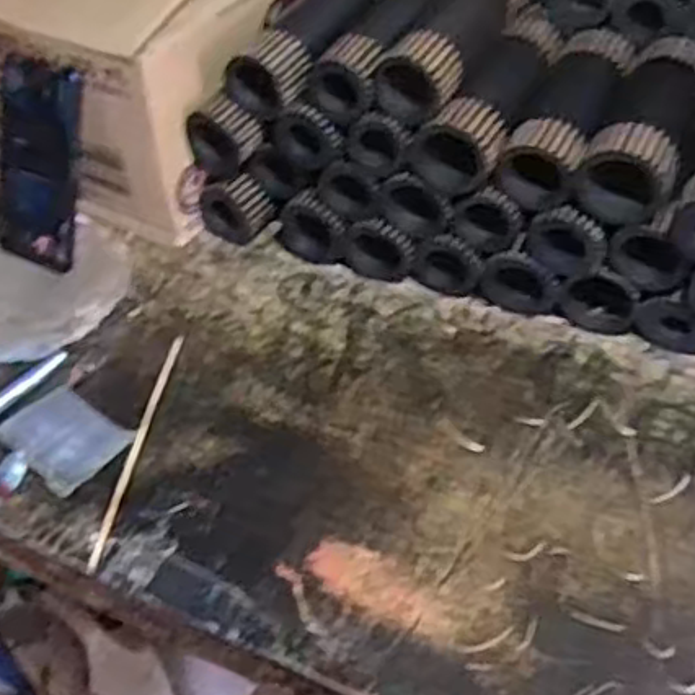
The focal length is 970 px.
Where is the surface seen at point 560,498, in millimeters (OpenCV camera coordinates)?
(130, 92, 614)

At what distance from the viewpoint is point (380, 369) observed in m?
0.696

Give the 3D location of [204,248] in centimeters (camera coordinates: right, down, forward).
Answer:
(-11.9, -8.3, 80.2)

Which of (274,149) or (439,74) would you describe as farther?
(274,149)

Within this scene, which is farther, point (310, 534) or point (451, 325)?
point (451, 325)

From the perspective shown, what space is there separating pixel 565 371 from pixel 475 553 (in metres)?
0.170

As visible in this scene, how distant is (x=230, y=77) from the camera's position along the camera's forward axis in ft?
2.372

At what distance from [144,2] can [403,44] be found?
0.193 meters

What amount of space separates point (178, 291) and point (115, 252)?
73 mm

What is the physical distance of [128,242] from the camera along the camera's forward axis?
80.1 centimetres

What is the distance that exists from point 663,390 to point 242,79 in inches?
14.81

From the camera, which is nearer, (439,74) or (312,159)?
(439,74)

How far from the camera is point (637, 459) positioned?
2.081 ft

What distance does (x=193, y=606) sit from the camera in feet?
1.868

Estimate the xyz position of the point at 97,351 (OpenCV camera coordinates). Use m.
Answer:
(-0.186, 0.003, 0.710)

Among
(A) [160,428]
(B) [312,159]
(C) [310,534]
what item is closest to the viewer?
(C) [310,534]

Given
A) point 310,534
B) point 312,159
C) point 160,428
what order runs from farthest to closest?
point 312,159 → point 160,428 → point 310,534

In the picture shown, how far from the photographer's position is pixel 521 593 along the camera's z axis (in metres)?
0.568

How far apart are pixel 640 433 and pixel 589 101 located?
234mm

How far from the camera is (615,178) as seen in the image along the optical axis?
64.4 centimetres

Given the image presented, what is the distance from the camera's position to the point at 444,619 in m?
0.558

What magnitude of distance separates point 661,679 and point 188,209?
0.483m

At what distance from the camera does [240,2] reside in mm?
729
